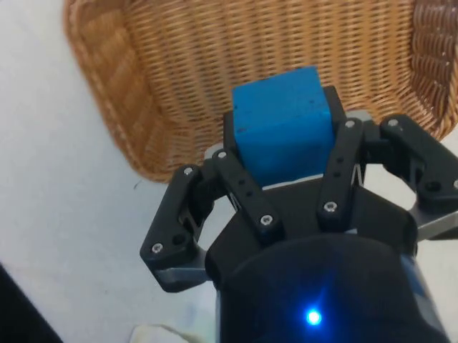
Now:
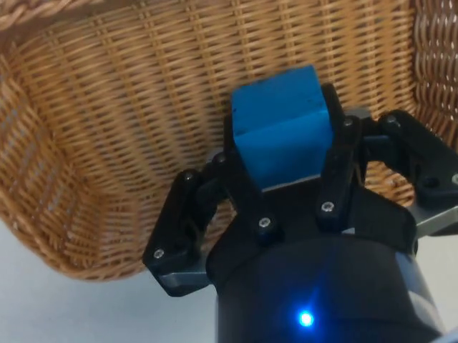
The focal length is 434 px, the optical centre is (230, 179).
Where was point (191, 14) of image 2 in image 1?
out of view
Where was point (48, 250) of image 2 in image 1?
[133, 154]
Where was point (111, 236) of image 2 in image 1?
[173, 152]
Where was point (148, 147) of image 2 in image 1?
[208, 88]
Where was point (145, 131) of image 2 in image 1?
[208, 75]
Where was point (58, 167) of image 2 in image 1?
[143, 97]
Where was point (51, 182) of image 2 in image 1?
[138, 107]
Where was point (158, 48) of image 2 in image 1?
[225, 13]
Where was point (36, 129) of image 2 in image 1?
[133, 66]
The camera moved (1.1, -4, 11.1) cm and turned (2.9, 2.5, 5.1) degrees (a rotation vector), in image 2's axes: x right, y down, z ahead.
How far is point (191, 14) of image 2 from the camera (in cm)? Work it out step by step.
Match in image 1: out of view, so can't triangulate
Depth by eye ≈ 24.8 cm
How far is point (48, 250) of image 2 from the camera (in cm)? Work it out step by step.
Match in image 1: (133, 154)
Lens distortion: small
Corrected for the turn = (133, 154) rotated by (-2.9, -2.5, -5.1) degrees = (112, 185)
Parallax in y = 185 − 250 = -65 px
Pixels from centre = 185 − 179 = 6 px
Depth = (focal length × move down − pixels from centre × move ahead) / parallax = (434 × (-4) − 6 × 11.1) / (-65) = (-1736 − 66.6) / (-65) = -1802.6 / (-65) = 27.7 cm
